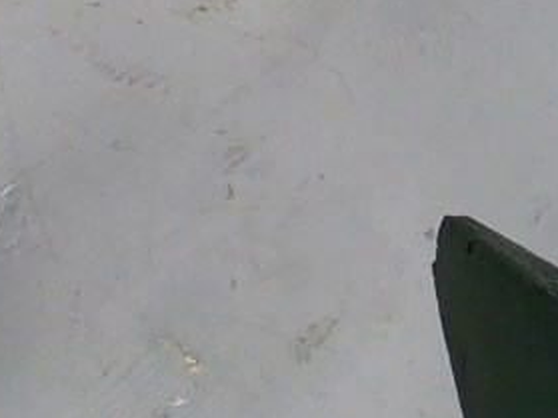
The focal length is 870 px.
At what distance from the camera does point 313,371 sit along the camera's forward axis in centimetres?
33.3

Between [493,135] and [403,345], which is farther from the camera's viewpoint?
[493,135]

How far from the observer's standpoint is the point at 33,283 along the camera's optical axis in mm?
294

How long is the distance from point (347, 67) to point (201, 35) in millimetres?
62

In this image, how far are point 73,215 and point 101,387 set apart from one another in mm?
60

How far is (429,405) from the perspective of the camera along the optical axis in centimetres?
35.2

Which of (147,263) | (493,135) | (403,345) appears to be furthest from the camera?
(493,135)

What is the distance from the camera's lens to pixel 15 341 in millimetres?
291

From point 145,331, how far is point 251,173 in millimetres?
70

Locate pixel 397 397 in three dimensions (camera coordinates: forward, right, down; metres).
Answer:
(0.347, 0.044, 0.072)

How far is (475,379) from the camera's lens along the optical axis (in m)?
0.130

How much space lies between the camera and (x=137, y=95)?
0.312m

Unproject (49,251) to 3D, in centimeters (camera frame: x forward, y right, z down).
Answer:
(29.7, -8.0, 1.4)

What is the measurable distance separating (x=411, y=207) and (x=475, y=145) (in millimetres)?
41

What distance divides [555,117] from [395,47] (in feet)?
0.270

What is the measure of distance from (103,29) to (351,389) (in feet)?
0.539

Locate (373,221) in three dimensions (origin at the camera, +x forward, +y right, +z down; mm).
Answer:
(347, 36, 4)

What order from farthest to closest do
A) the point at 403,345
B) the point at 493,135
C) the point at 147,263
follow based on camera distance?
the point at 493,135 → the point at 403,345 → the point at 147,263

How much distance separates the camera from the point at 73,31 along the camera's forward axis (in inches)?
11.96

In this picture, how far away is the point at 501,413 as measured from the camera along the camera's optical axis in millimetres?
120

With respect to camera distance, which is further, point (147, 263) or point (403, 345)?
point (403, 345)

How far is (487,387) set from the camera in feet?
0.410
